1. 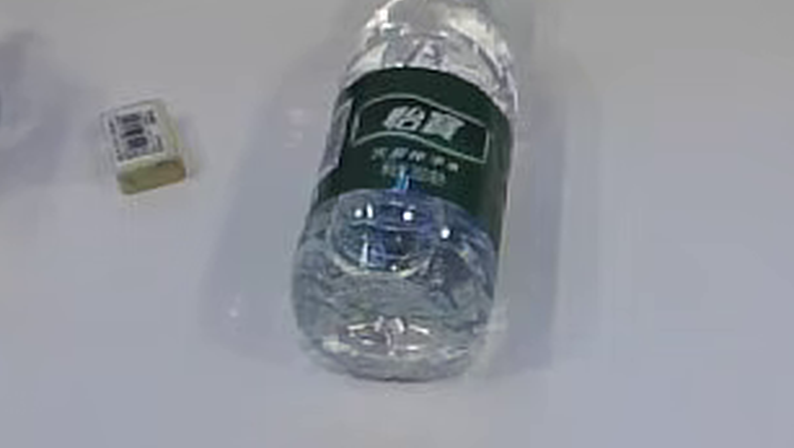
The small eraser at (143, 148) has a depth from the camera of 44 centimeters.
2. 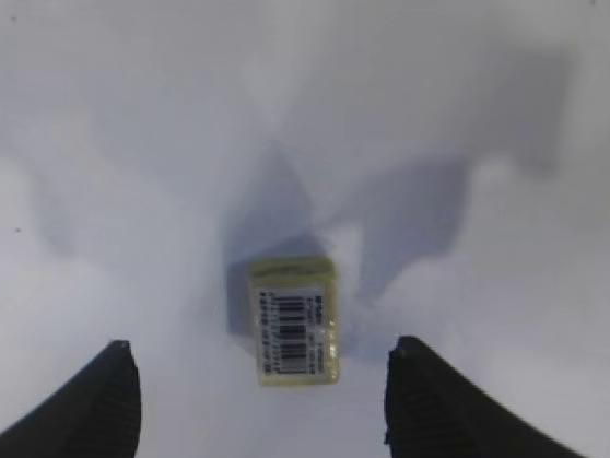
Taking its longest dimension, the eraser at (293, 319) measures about 3 centimeters.
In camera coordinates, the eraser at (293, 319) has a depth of 14 centimeters.
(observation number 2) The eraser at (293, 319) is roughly 2 centimeters across.
